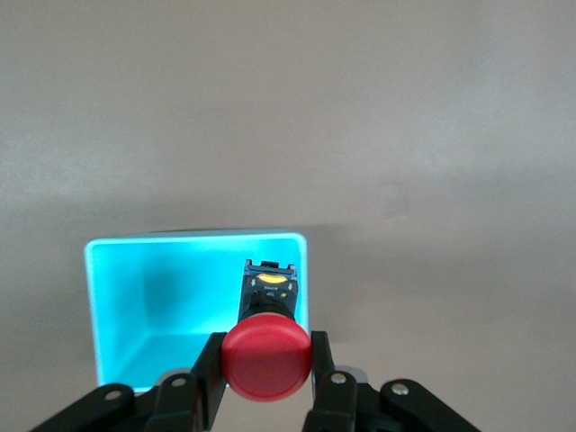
How far back from pixel <362, 395> is pixel <362, 270> along the optical axis?
=> 19.3 cm.
closer one? the red mushroom-capped push-button located at <267, 359> / pixel <420, 90>
=> The red mushroom-capped push-button located at <267, 359>.
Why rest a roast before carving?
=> So it keeps more of its juices.
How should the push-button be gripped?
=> Firmly by its sides, without pressing the cap.
Looking at this photo, what's the depth of pixel <56, 17>?
=> 26.8 cm.
Estimate how far from the lens pixel <71, 190> is.
=> 28.4 cm.
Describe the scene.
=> A black gripper has its fingers on either side of a red mushroom-capped push-button with a black body. Behind it is an open, empty-looking cyan box on a plain grey surface.
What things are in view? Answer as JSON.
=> ["cyan box", "red mushroom-capped push-button", "black gripper fingers", "grey surface"]
